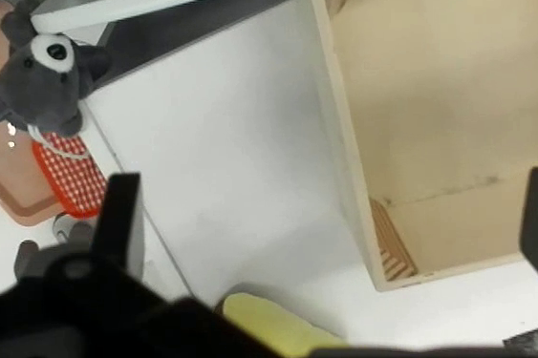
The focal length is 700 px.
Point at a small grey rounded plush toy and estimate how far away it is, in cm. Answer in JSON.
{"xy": [52, 72], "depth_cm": 29.5}
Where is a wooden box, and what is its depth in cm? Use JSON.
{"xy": [502, 29], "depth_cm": 30.5}
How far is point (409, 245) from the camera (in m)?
0.30
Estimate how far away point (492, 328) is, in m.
0.36
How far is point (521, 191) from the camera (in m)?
0.32
